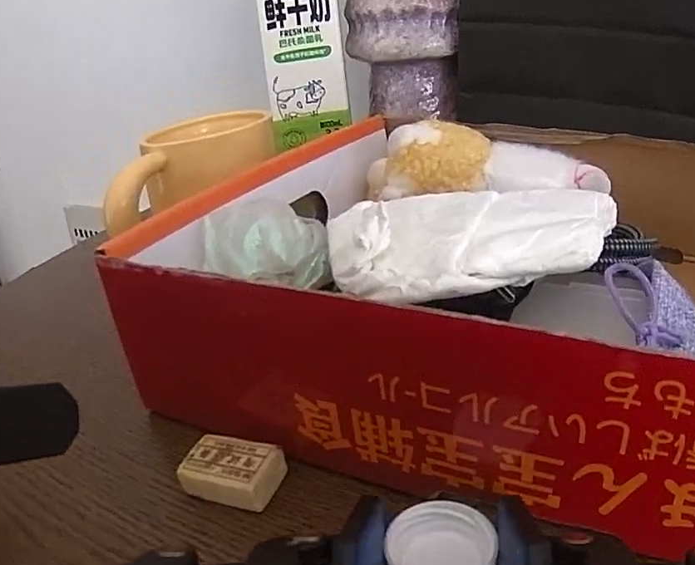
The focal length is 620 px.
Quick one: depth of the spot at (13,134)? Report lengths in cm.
Looks like 127.9 cm.
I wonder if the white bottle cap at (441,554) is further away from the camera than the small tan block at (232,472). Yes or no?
No
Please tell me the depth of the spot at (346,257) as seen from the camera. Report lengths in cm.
It's roughly 21.8 cm from the lens.
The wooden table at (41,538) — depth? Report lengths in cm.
About 18.7 cm from the camera.
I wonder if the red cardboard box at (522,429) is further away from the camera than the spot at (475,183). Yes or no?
No
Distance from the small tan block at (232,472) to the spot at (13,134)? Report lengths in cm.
I get 139.1 cm.
